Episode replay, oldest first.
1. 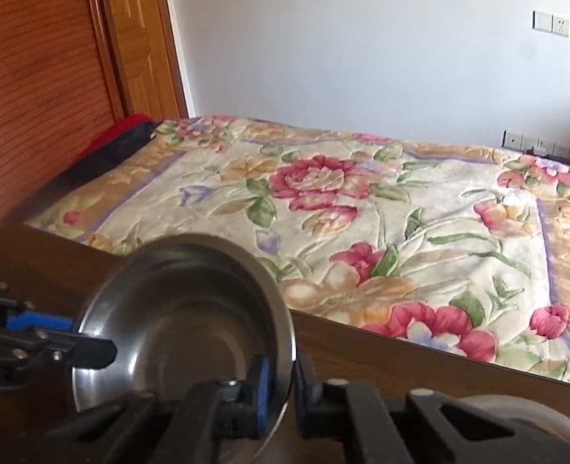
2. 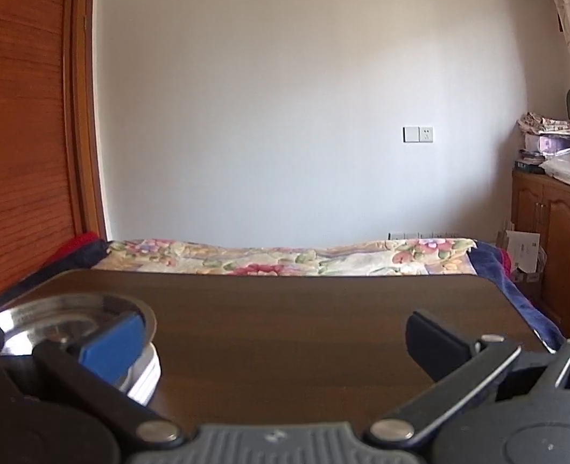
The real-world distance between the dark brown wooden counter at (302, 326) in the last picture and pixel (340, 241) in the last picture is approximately 1.908 m.
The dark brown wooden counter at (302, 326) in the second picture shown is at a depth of 0.430 m.
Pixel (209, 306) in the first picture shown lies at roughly 0.189 m from the camera.
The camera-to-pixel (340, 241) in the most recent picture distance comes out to 2.313 m.
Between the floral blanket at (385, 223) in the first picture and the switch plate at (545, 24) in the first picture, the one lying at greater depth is the switch plate.
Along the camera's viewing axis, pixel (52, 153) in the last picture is 1.244 m out.
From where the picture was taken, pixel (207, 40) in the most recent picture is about 2.138 m away.
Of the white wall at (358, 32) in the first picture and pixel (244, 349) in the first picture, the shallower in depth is pixel (244, 349) in the first picture.
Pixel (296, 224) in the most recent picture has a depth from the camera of 2.324 m.
